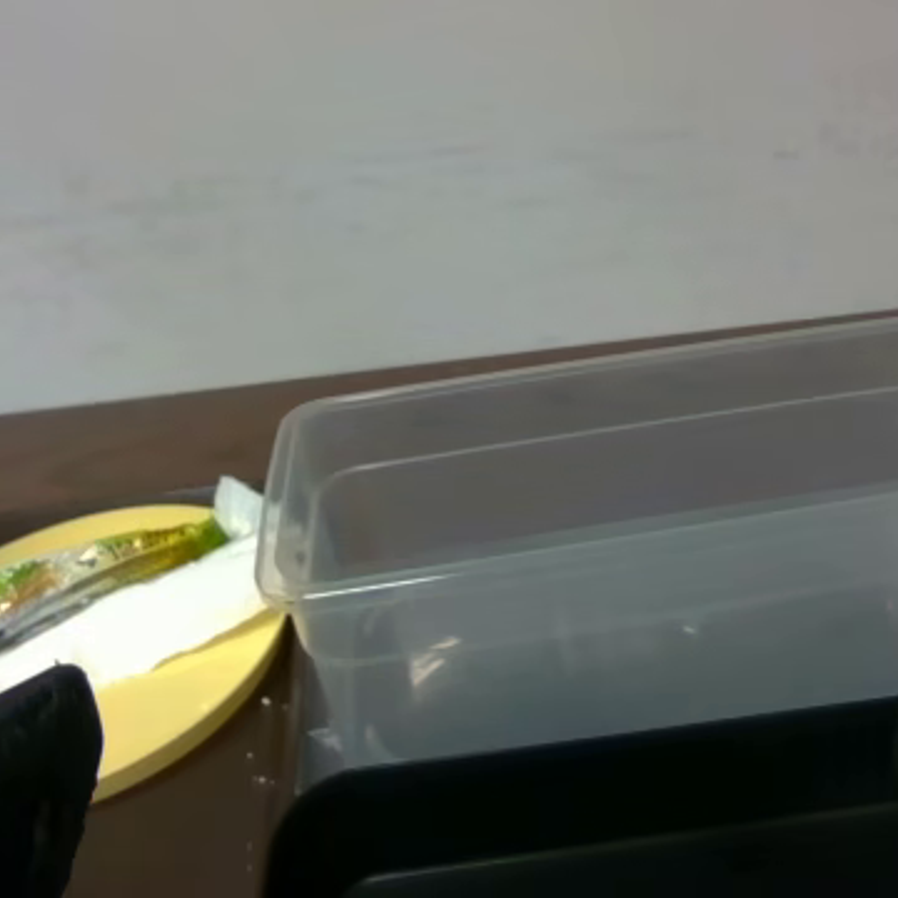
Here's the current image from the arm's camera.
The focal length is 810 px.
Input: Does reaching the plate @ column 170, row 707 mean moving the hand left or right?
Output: left
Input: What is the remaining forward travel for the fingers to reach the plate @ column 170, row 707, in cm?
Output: approx. 18.3 centimeters
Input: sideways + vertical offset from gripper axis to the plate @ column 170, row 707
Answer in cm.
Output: left by 13.1 centimeters and down by 16.4 centimeters
